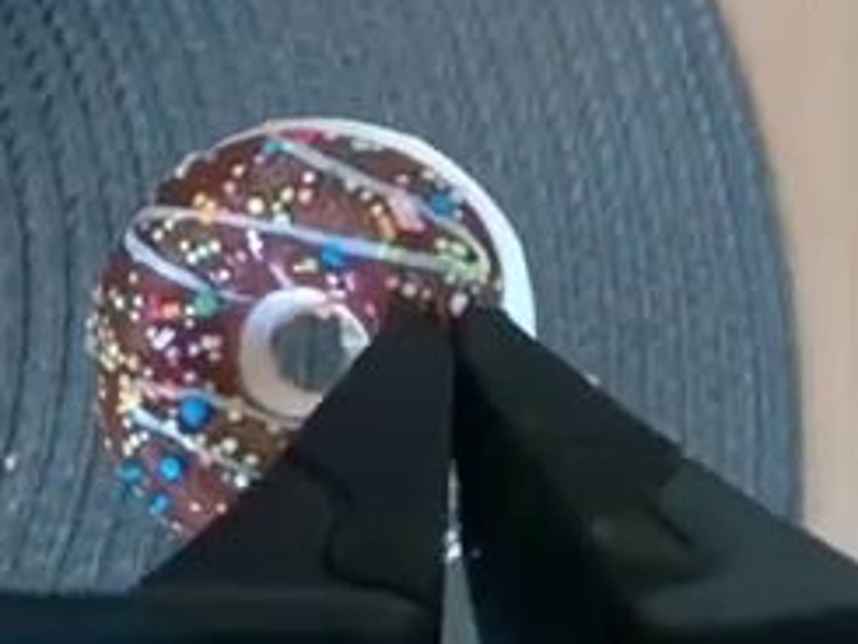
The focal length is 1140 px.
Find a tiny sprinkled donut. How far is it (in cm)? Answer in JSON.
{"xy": [309, 225], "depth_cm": 11.5}
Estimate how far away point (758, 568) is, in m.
0.060
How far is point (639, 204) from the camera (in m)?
0.163
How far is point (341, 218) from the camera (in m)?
0.114
